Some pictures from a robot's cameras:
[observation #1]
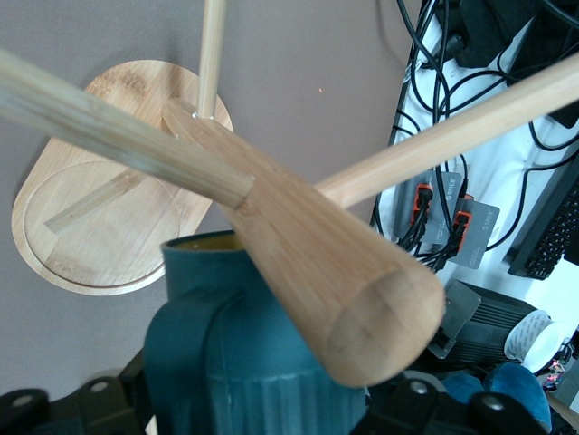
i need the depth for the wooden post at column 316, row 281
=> It's about 5.9 cm away.
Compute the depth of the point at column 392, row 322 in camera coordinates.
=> Estimated at 5.6 cm.
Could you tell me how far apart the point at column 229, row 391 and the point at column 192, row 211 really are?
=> The distance is about 24.7 cm.
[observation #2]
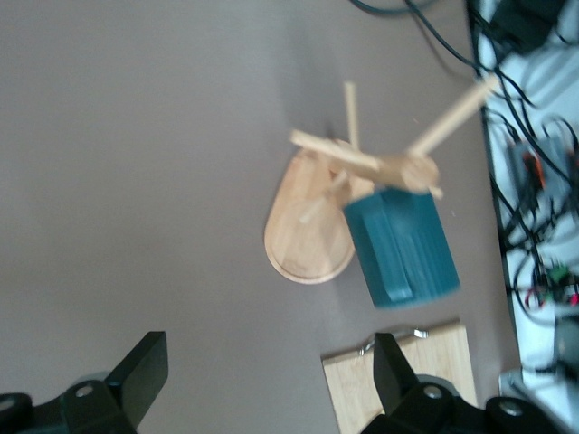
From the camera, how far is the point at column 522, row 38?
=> Looks like 48.5 cm.
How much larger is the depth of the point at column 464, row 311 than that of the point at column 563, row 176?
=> Approximately 8.6 cm.
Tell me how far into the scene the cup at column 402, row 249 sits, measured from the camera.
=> It's about 27.0 cm away.
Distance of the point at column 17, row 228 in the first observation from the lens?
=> It's 28.0 cm away.
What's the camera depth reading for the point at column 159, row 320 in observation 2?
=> I'd say 53.8 cm.
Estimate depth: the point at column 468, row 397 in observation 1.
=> I'd estimate 49.4 cm.
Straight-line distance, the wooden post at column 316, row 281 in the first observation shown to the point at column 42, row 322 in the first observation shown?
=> Somewhere around 36.3 cm.
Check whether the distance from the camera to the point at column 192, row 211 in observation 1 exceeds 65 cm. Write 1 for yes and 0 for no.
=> 0
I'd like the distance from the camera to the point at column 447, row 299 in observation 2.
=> Looks like 57.1 cm.
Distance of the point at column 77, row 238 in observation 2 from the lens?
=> About 50.4 cm.
